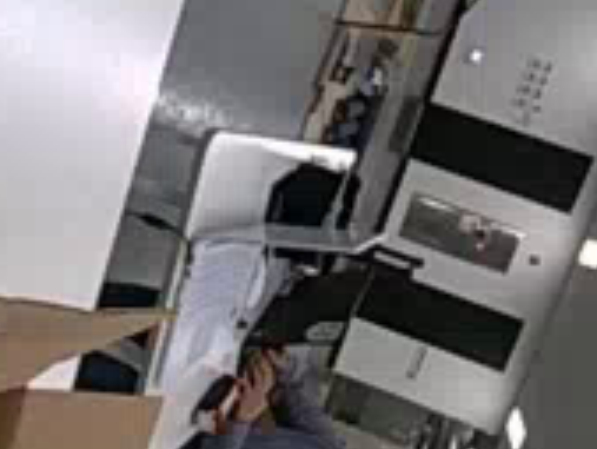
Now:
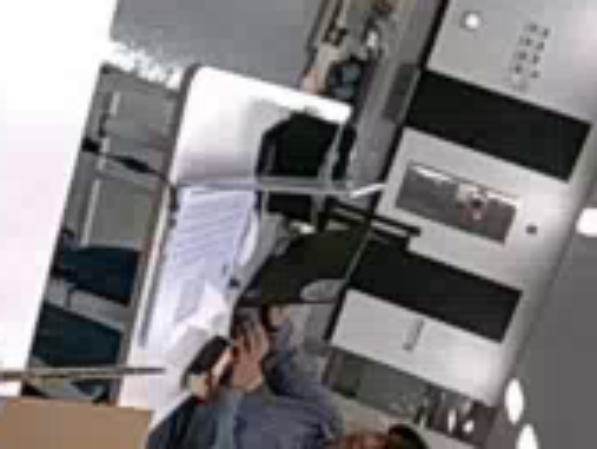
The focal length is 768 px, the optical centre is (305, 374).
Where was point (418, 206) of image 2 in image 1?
[421, 236]
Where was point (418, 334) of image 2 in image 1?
[420, 362]
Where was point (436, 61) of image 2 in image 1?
[440, 95]
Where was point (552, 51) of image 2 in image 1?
[554, 86]
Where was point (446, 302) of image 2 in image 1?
[447, 330]
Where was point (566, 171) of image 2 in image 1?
[568, 203]
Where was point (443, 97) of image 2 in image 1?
[446, 129]
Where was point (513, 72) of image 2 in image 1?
[516, 106]
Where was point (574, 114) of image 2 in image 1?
[575, 148]
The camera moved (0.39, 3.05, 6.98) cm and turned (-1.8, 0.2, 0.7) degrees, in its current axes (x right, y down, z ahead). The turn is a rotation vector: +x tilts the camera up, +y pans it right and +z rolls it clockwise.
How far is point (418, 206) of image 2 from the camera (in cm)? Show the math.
Same point in image 1: (421, 236)
Lens distortion: small
Without the rotation = (421, 236) rotated by (1.8, -0.2, -0.7) degrees = (417, 210)
Shift in y = 210 - 206 = 4 px, too small to triangulate
Depth ≈ 816.2 cm
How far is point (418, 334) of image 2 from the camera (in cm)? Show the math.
Same point in image 1: (420, 362)
Lens distortion: small
Without the rotation = (420, 362) rotated by (1.8, -0.2, -0.7) degrees = (417, 336)
Shift in y = 336 - 334 = 2 px, too small to triangulate
Depth ≈ 857.1 cm
